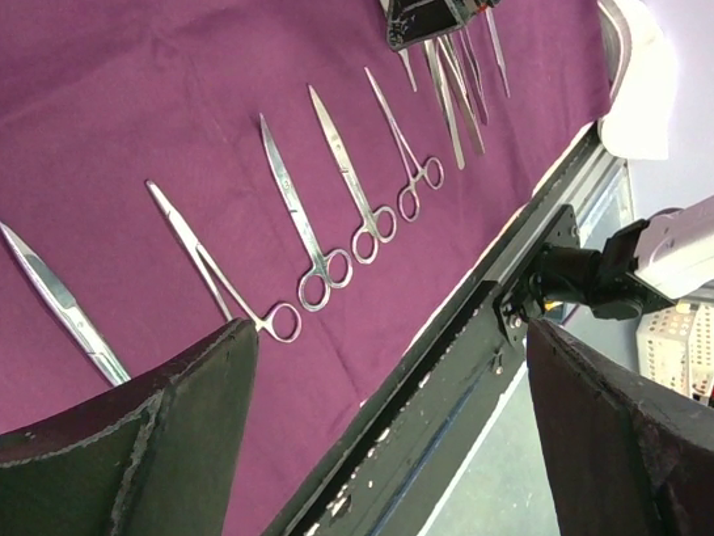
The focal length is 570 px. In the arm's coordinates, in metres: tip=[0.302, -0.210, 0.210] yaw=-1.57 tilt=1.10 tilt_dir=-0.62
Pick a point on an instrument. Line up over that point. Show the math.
Instrument: at (62, 303)
Spot straight below the gripper: (92, 276)
Offset right in the image ≈ -0.014 m
Offset up in the image ≈ -0.011 m
Image right, in the arm's axes = (cos(yaw), sin(yaw)) = (cos(-1.57), sin(-1.57)) = (0.001, -1.000)
Image up, in the arm's axes = (-sin(yaw), cos(yaw)) = (1.000, 0.001)
Move = offset right * image right + offset up * image up = -0.014 * (0.001, -1.000) + (-0.011) * (1.000, 0.001) = (-0.011, 0.014) m
New position = tip + move = (0.302, -0.210) + (-0.011, 0.014) = (0.291, -0.196) m
Distance to move = sqrt((-0.011)^2 + 0.014^2) = 0.018 m
Lined up before the move (within 0.02 m)? 0.018 < 0.02, so yes
